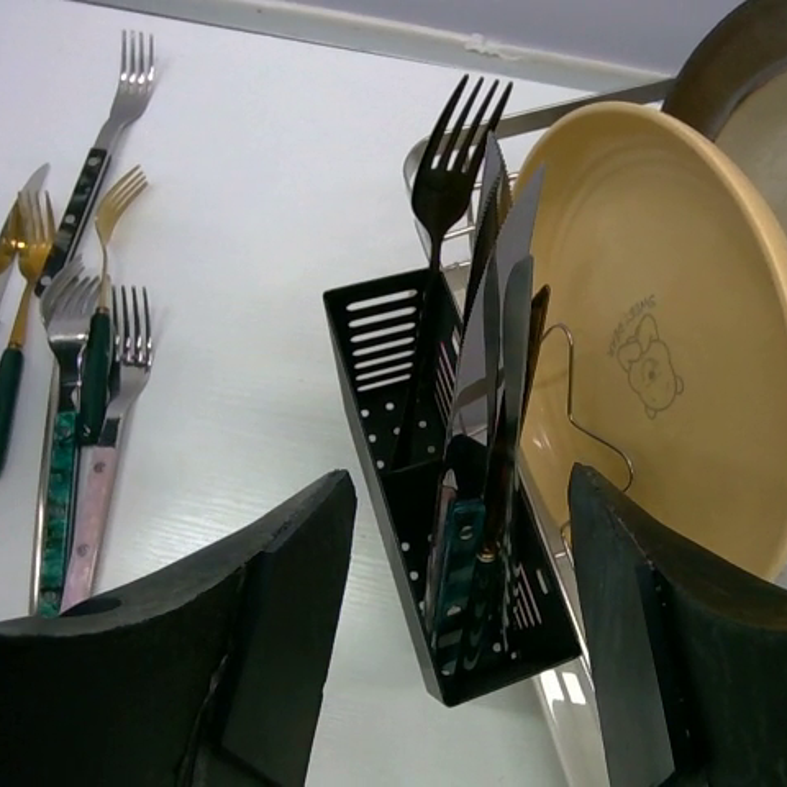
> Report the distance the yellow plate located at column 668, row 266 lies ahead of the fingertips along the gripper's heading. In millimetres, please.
113mm
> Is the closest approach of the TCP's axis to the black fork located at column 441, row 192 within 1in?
yep
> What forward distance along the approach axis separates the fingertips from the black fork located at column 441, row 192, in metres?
0.132m
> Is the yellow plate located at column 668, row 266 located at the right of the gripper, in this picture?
yep
